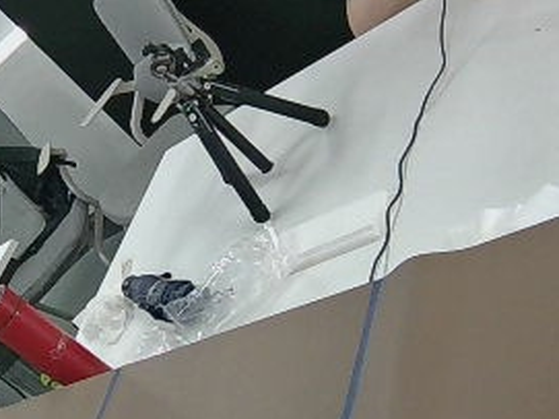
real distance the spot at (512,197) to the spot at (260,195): 49 centimetres.
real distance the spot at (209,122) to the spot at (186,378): 46 centimetres.
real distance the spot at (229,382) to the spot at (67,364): 42 centimetres.
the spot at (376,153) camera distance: 126 centimetres.
